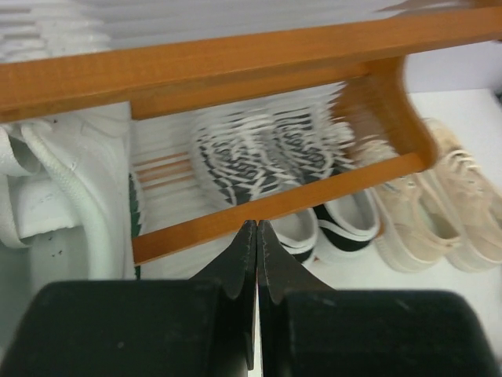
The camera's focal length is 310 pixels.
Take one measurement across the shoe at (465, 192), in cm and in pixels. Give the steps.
Physical span ≈ 21.7 cm
Edges: (450, 130), (485, 269)
Span in the image = sqrt((485 - 450)^2 + (269 - 130)^2) = 143 px
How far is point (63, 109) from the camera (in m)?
0.119
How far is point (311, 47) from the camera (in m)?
0.150
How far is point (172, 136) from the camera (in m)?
0.378
